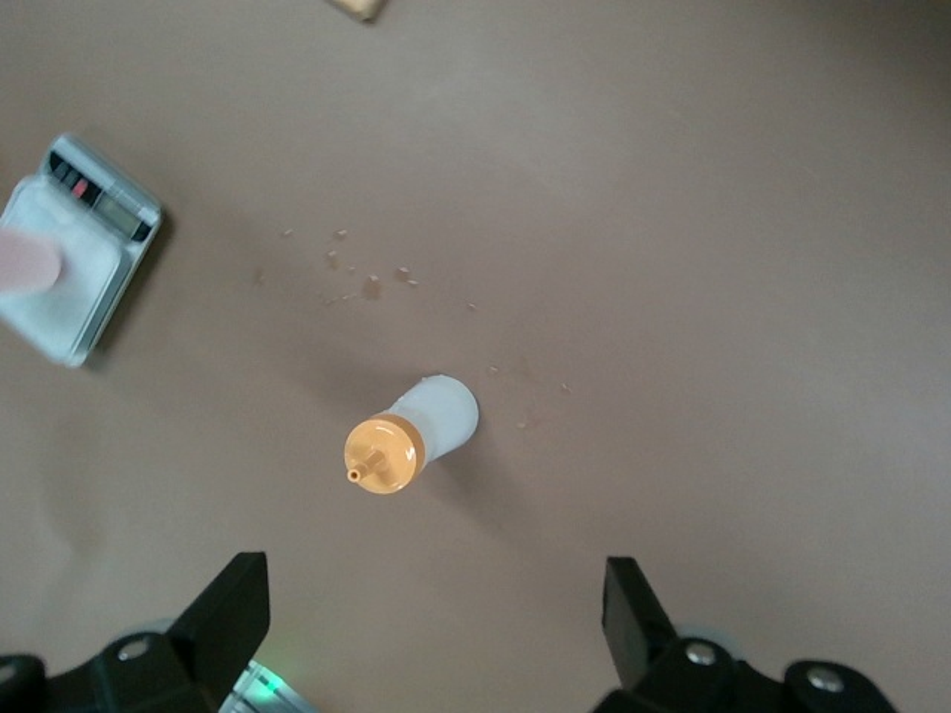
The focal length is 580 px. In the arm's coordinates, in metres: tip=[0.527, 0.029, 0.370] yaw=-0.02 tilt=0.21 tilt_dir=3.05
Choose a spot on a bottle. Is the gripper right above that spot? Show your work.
Bottle: pixel (434, 416)
Where the gripper would land: (547, 383)
Error right in the image ≈ -0.082 m
Error up in the image ≈ -0.015 m
Image right, in the arm's axes = (cos(yaw), sin(yaw)) = (cos(-0.02), sin(-0.02)) = (1.000, -0.020)
Image up, in the arm's axes = (-sin(yaw), cos(yaw)) = (0.020, 1.000)
Move = error right × image right + error up × image up = -0.082 × (1.000, -0.020) + (-0.015) × (0.020, 1.000) = (-0.082, -0.013) m
New position = tip + move = (0.527, 0.029) + (-0.082, -0.013) = (0.445, 0.016) m
Length of the move = √((-0.082)² + (-0.013)²) = 0.083 m
Lined up (within 0.02 m)? 0.083 ≥ 0.02, so no
